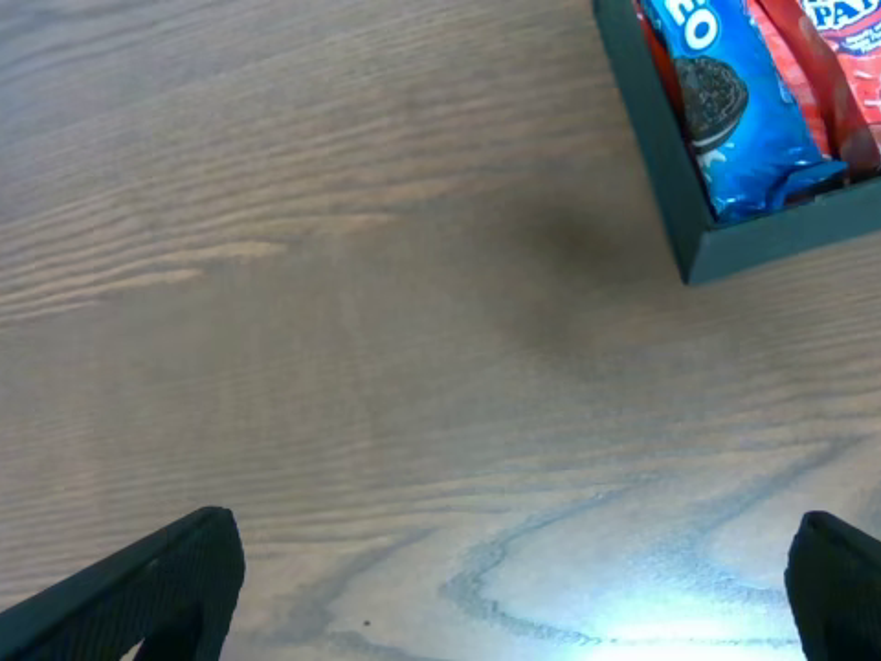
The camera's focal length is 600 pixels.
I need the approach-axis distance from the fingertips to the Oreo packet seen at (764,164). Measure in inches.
Approximately 6.5 in.

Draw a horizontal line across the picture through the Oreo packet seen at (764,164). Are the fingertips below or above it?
In the picture, the fingertips are below the Oreo packet seen at (764,164).

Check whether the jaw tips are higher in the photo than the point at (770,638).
Yes.

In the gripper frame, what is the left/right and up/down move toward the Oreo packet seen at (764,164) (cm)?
It's 9.9 cm to the right and 2.9 cm up in the gripper's frame.

